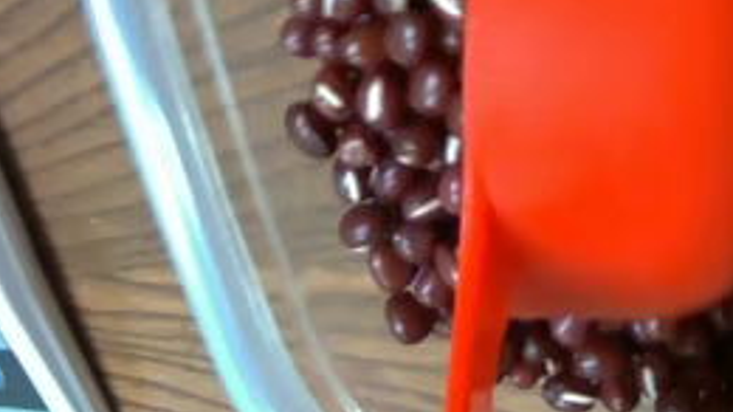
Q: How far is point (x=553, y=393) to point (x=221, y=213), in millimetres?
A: Estimated: 51 mm.
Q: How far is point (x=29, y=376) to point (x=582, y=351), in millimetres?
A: Estimated: 224 mm.
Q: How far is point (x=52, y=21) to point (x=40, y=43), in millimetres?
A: Estimated: 11 mm.
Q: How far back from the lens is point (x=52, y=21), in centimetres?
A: 25.7 cm or so.
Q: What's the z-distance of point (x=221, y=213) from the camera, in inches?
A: That's 4.6 in.
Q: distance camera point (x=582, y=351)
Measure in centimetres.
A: It's roughly 12.0 cm from the lens.
